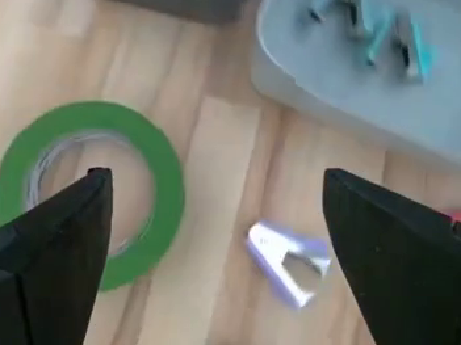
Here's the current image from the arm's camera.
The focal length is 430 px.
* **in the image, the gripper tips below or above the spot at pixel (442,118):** Below
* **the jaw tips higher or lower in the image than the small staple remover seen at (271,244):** Higher
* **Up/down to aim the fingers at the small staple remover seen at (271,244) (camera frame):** Down
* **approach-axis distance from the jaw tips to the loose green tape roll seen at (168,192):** 13 cm
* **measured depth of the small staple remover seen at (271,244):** 27 cm
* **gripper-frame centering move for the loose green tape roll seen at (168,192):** Left: 2 cm, down: 8 cm
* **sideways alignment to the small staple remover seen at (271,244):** Right: 4 cm
